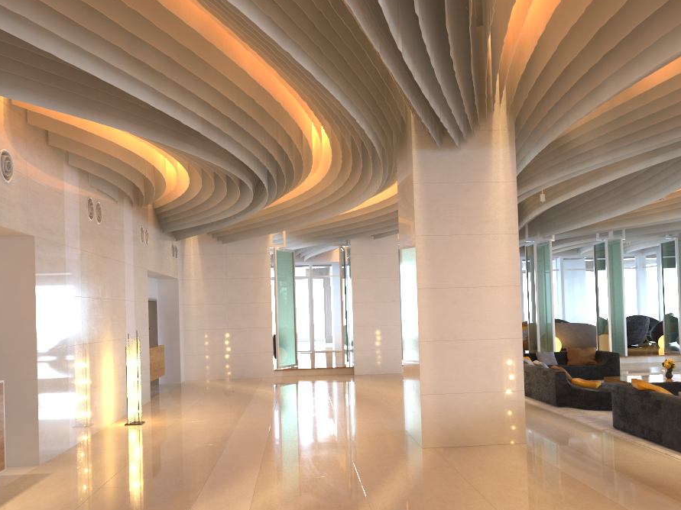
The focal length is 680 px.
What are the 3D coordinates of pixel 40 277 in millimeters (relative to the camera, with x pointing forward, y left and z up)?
(7869, 3465, -264)

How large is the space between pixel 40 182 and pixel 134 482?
12.1ft

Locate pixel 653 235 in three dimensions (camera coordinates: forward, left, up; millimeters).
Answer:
(19019, -8815, 544)

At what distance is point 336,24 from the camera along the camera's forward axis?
17.9 feet

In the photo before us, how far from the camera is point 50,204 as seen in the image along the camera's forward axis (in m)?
8.31

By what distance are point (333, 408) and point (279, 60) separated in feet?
22.8

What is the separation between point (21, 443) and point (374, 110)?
17.7 ft

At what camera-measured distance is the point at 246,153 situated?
28.1 feet

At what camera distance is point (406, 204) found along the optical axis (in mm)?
8625

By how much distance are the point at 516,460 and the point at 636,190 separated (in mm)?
7519

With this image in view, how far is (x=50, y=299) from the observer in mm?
8172

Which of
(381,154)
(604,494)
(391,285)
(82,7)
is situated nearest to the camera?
(82,7)

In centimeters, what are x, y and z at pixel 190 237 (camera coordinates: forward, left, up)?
(1594, 350, 41)

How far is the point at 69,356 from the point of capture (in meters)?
8.71

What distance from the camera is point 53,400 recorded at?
8095mm

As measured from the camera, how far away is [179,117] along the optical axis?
21.6 feet

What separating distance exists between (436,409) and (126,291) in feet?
20.8

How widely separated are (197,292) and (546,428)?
10929 mm

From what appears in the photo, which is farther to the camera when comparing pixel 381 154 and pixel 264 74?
pixel 381 154

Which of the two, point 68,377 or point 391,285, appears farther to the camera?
point 391,285

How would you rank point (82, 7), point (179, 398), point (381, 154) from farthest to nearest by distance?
1. point (179, 398)
2. point (381, 154)
3. point (82, 7)

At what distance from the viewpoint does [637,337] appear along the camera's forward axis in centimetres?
2142

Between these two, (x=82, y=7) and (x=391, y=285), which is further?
(x=391, y=285)
